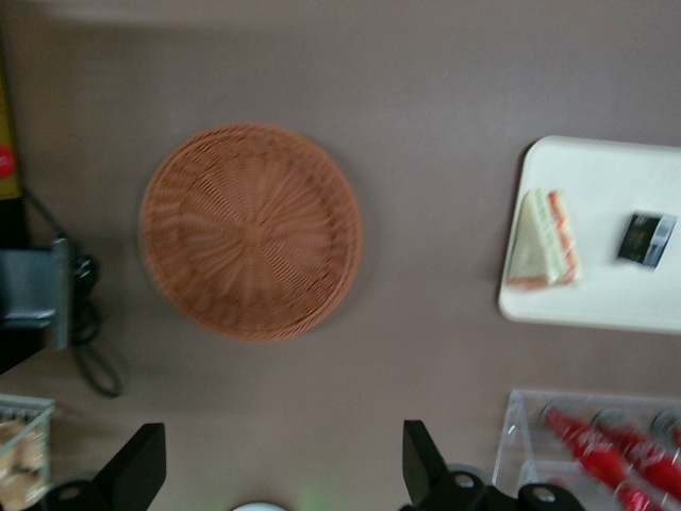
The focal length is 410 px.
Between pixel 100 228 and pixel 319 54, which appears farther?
pixel 100 228

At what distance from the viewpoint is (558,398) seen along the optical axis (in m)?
0.669

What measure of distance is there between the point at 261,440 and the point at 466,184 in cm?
52.2

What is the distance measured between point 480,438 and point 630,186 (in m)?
0.453

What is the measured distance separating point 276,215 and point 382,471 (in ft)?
1.527

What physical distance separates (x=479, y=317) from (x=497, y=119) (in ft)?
0.957

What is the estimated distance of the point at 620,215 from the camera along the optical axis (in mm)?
601

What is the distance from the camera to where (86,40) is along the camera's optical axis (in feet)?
1.788

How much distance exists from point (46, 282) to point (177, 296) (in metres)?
0.179

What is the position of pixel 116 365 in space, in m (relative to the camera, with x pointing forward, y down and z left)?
(0.651, 0.166, 0.360)

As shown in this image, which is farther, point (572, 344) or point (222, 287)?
point (572, 344)

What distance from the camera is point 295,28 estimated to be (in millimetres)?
543

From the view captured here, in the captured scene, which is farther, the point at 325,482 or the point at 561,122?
the point at 325,482

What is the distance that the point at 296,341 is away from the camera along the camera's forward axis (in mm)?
643

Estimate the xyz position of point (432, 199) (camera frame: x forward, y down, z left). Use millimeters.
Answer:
(596, -88, -129)

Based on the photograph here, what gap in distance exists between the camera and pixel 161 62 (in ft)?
1.808

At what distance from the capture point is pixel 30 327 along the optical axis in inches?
22.92

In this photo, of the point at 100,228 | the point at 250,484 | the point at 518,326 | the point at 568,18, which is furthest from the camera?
the point at 250,484

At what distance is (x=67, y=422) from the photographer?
67.3cm

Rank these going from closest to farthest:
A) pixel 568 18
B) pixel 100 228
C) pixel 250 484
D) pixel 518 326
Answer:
1. pixel 568 18
2. pixel 100 228
3. pixel 518 326
4. pixel 250 484

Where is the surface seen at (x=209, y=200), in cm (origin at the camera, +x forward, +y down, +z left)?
(57.7, -8.4, 18.8)

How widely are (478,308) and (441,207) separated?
168 mm

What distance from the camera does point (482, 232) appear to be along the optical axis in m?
0.608
